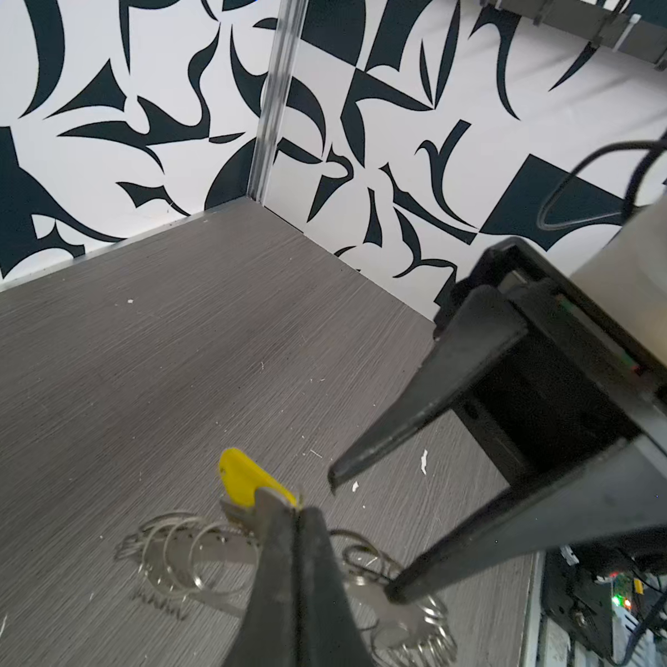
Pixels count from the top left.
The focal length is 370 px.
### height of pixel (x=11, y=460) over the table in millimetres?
0 mm

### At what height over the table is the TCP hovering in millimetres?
304 mm

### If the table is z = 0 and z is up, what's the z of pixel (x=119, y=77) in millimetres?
225 mm

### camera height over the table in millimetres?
401 mm

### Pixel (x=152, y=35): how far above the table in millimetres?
273 mm

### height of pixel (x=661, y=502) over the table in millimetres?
332 mm

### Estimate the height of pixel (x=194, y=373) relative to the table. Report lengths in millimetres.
0 mm

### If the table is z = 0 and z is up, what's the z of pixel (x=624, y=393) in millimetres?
342 mm

